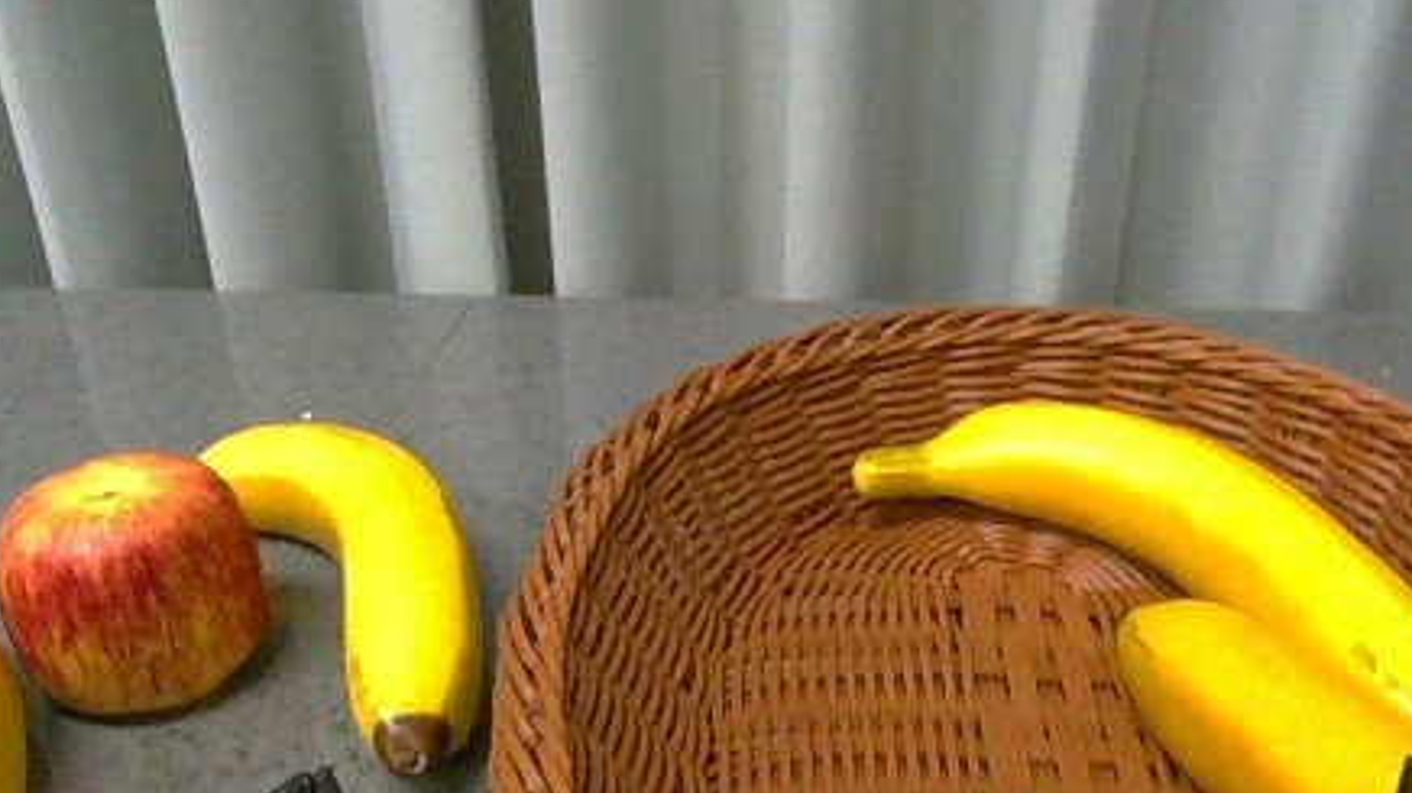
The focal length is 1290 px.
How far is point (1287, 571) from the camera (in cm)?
33.6
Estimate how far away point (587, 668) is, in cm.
29.1
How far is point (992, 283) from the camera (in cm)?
66.0
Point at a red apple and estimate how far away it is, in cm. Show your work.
Position in the image: (124, 558)
Opposite edges: (107, 458), (151, 710)
Span in pixels = √((151 − 107)² + (710 − 458)²) = 256 px
True span ≈ 7.0 cm
Depth = focal length × true span ÷ span in pixels = 1290 × 7.0 ÷ 256 = 35.3 cm
